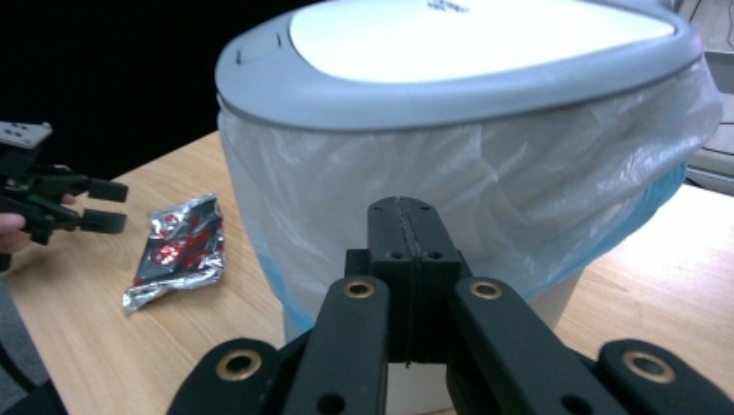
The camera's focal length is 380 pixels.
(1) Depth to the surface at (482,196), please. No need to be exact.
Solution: That's 14 cm.
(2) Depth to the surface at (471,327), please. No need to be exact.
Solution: That's 6 cm.
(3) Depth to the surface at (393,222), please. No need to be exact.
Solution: That's 9 cm.
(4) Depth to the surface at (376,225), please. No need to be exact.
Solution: That's 9 cm.
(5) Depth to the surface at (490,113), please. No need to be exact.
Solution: That's 12 cm.
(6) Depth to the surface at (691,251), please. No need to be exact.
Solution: That's 38 cm.
